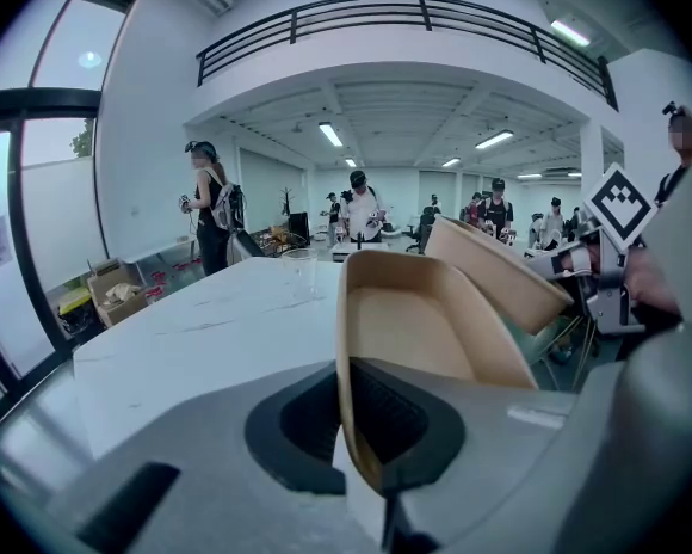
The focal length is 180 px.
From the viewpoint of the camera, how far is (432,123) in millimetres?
2724

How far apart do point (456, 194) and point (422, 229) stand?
2600 millimetres

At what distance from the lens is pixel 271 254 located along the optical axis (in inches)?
149.72

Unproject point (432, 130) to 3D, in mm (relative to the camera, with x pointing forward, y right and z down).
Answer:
(3044, 1892, -3151)

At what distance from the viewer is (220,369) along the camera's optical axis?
0.20 metres

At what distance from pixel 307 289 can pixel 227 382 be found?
0.25 m

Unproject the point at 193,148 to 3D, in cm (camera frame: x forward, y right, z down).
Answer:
(106.4, -131.1, -111.6)

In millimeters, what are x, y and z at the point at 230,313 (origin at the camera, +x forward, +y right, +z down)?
(331, -238, 76)

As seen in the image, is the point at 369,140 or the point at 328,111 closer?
the point at 328,111

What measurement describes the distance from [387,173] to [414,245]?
2.62 metres

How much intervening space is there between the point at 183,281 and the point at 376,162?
19.434ft

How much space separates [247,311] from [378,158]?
6.28m

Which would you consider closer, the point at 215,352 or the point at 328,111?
the point at 215,352

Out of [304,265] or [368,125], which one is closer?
[304,265]

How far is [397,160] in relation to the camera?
505.6 centimetres

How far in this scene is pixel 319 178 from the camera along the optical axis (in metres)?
5.38

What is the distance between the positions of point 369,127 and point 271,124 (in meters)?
1.98

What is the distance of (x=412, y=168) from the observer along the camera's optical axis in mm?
5158

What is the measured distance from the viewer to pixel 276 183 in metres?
4.16

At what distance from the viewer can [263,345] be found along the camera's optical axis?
0.839 feet

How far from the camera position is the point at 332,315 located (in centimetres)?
33.5

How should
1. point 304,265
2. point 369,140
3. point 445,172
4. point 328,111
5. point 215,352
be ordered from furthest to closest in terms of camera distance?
point 445,172 > point 369,140 > point 328,111 > point 304,265 > point 215,352

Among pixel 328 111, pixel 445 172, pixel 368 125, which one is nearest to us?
pixel 328 111
